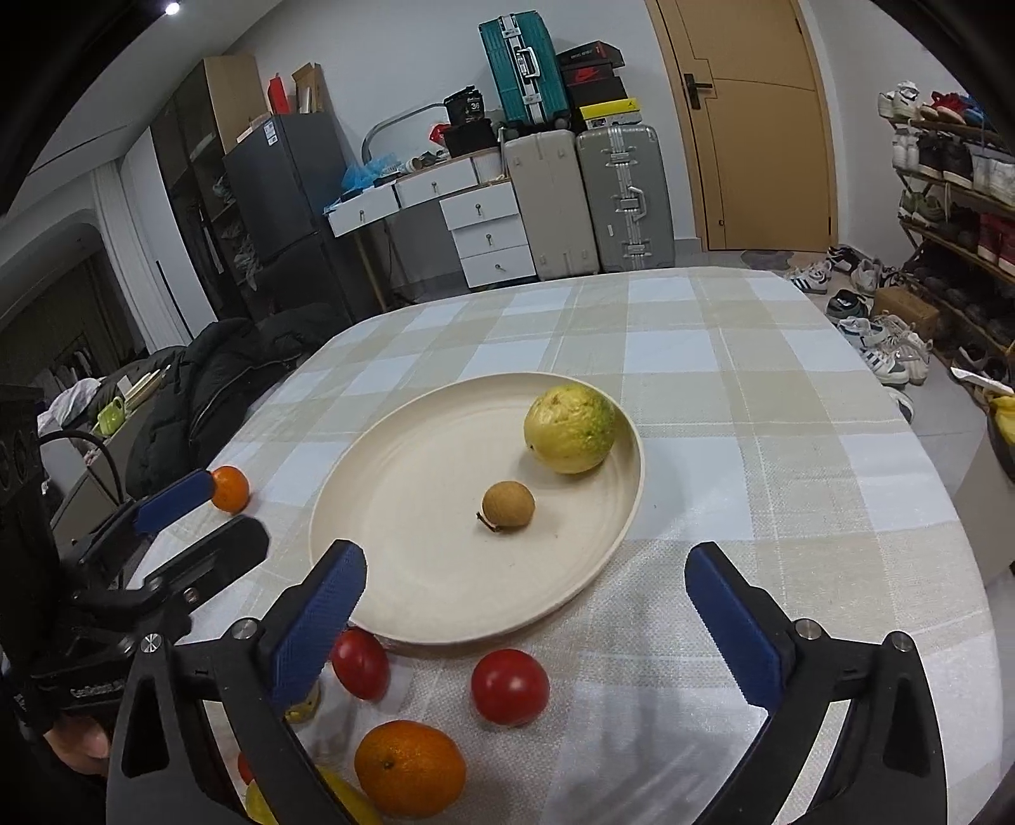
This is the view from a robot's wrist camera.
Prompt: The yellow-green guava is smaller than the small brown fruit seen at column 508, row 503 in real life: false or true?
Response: false

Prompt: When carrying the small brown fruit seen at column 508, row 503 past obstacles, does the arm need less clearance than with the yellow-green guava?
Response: yes

